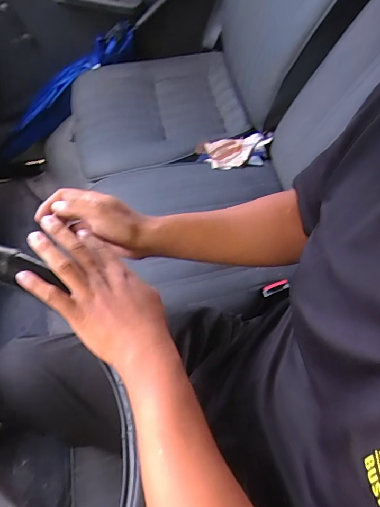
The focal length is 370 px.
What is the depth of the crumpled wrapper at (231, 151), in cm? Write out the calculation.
Endpoints: (197, 160), (266, 150)
Real span: about 16.4 cm
Apparent span = sqrt((266 - 197)^2 + (160 - 150)^2) = 70 px
Distance from the camera = focal length * real span / apparent span = 370 * 16.4 / 70 = 86.7 cm
